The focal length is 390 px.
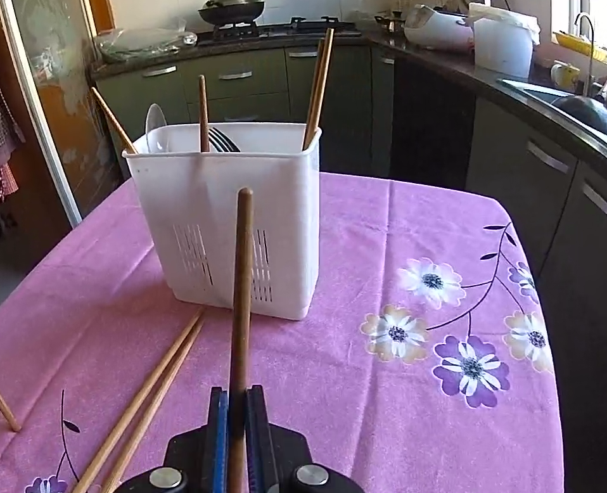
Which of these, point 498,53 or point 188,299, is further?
point 498,53

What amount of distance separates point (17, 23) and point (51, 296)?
44.23 inches

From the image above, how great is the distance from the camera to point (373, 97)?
178.8 centimetres

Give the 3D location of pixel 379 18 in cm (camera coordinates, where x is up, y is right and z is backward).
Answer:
(119.4, 44.3, -177.2)

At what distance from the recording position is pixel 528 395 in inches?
10.66

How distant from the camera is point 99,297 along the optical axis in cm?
36.9

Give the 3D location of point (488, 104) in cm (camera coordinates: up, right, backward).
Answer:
(37.5, 48.7, -88.6)

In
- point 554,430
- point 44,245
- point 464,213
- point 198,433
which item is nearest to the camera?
point 198,433

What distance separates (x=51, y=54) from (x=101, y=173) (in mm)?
631

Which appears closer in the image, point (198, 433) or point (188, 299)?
point (198, 433)

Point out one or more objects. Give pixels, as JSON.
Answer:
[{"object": "lifted chopstick", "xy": [241, 295]}]

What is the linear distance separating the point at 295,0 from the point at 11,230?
7.106 feet

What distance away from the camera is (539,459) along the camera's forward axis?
22.4cm

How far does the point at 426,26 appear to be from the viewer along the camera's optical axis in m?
1.26

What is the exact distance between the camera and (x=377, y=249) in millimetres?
425

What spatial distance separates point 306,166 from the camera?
253mm

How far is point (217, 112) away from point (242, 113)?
4.76 inches

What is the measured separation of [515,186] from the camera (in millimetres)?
839
